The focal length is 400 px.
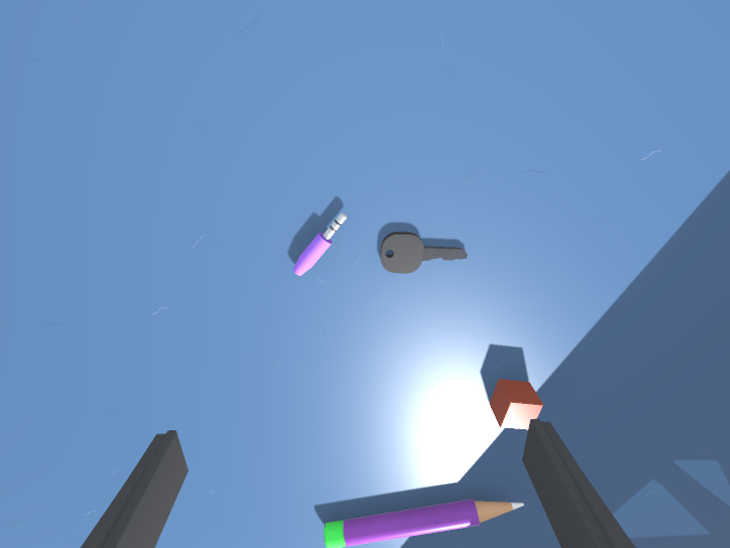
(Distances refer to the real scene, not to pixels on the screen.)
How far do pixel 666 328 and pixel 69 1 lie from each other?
0.304 m

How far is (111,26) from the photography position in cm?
14.4

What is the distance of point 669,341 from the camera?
217mm

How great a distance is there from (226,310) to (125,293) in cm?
4.8

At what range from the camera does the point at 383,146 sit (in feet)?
0.545

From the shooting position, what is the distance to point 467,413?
234 millimetres

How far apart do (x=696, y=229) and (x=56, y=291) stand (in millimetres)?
307

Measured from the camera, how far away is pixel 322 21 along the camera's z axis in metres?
0.146

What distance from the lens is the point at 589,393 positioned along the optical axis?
23.1 cm

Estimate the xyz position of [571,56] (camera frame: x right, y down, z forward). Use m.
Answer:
(0.081, -0.085, 0.155)

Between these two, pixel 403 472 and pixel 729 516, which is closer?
pixel 403 472

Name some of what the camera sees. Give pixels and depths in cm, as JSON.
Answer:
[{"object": "marker", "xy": [413, 522], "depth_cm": 25.7}, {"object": "plug", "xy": [317, 247], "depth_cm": 17.6}, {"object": "key", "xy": [413, 253], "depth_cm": 18.4}, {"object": "block", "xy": [515, 404], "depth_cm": 20.7}]

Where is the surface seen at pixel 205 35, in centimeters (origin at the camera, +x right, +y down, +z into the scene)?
(-5.9, -8.8, 14.6)

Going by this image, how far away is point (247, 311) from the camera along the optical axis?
197 mm

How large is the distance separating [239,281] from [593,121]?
172 millimetres

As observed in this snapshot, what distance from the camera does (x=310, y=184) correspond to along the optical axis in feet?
0.563

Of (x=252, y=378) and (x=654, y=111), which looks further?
(x=252, y=378)

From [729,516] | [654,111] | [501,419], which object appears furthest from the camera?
[729,516]
